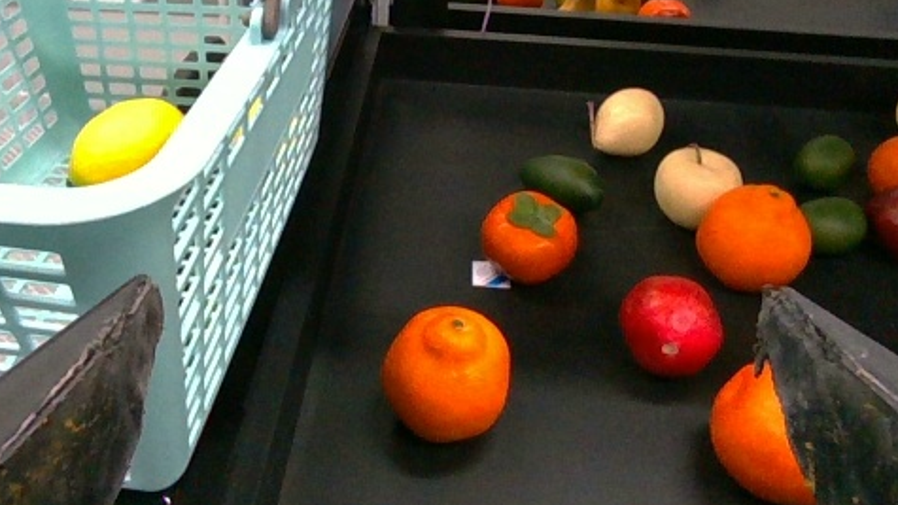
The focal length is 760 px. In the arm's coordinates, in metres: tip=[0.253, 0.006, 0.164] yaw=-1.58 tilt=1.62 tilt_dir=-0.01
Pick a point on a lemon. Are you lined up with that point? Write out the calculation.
Lemon: at (125, 140)
Spot straight below the gripper: below the image
Gap right in the image ≈ -0.172 m
Gap up in the image ≈ 0.343 m
Image right, in the arm's axes = (cos(yaw), sin(yaw)) = (cos(-1.58), sin(-1.58)) = (-0.009, -1.000)
Image up, in the arm's axes = (-sin(yaw), cos(yaw)) = (1.000, -0.009)
Move = gap right × image right + gap up × image up = -0.172 × (-0.009, -1.000) + 0.343 × (1.000, -0.009) = (0.345, 0.169) m
New position = tip + move = (0.253, 0.006) + (0.345, 0.169) = (0.598, 0.175) m
Length of the move = √(0.345² + 0.169²) = 0.384 m
Lined up (within 0.02 m)? 0.384 ≥ 0.02, so no
